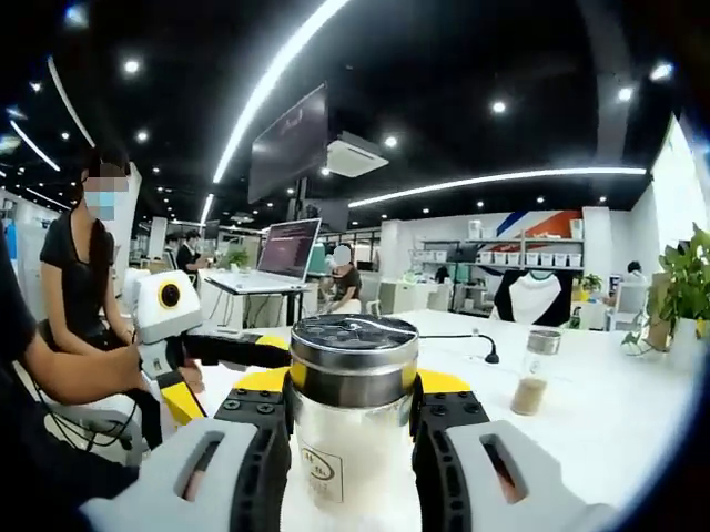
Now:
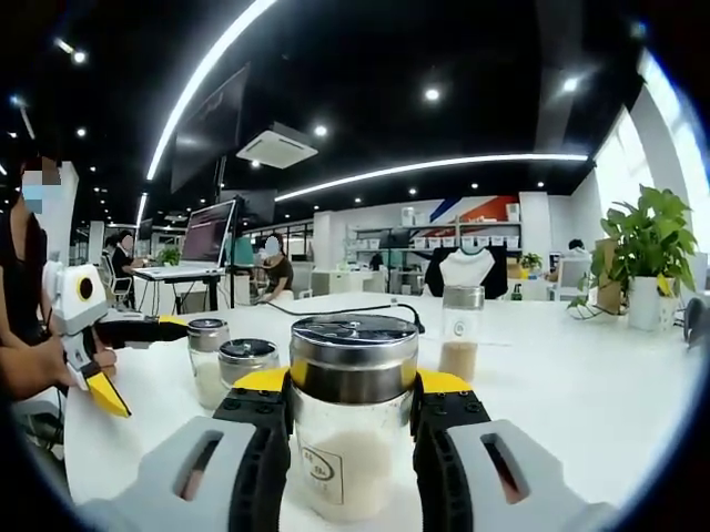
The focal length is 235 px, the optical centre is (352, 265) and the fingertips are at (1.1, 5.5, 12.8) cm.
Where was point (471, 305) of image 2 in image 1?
[550, 351]
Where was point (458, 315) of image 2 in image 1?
[537, 358]
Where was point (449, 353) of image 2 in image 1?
[524, 389]
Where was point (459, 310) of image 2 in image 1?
[539, 355]
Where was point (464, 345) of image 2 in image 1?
[536, 382]
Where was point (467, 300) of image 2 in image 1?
[547, 347]
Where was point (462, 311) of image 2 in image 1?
[541, 355]
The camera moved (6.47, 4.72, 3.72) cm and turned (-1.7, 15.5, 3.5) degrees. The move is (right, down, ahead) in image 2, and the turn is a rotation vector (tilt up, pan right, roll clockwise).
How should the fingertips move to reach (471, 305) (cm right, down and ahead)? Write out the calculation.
Match in image 1: (550, 351)
Lens distortion: too large to triangulate
Depth by eye ≈ 24.2 cm
Right of the camera ≈ 13.6 cm
Down from the camera ≈ 4.5 cm
Offset = (right, down, depth) − fingertips = (13.6, 4.5, 24.2) − (1.1, 5.5, 12.8) = (12.5, -1.0, 11.4) cm
Between the fingers? no
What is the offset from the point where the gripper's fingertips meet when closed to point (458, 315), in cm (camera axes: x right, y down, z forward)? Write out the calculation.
Match in image 1: (537, 358)
Lens distortion: too large to triangulate
Depth by eye ≈ 24.9 cm
Right of the camera ≈ 12.3 cm
Down from the camera ≈ 5.8 cm
Offset = (right, down, depth) − fingertips = (12.3, 5.8, 24.9) − (1.1, 5.5, 12.8) = (11.2, 0.3, 12.1) cm
Between the fingers? no
